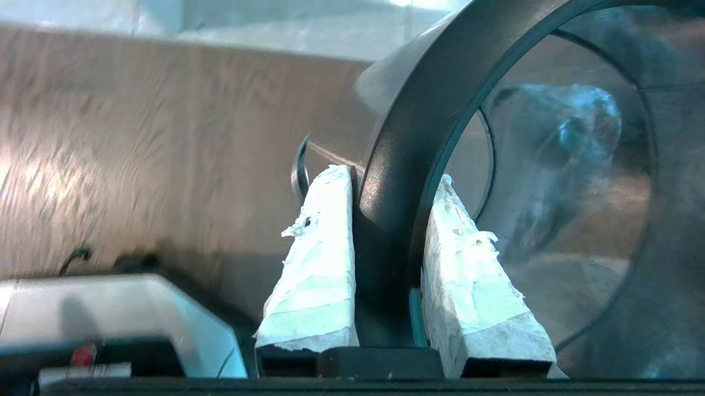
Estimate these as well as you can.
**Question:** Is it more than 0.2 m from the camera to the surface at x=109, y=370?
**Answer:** Yes.

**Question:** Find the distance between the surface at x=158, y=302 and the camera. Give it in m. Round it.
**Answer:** 0.56 m.

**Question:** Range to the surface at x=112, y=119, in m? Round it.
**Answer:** 0.78 m.

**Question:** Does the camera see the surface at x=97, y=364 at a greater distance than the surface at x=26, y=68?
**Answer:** No.

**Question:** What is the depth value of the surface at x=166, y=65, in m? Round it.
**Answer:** 0.80 m.

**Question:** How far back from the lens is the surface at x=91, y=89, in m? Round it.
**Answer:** 0.78 m.

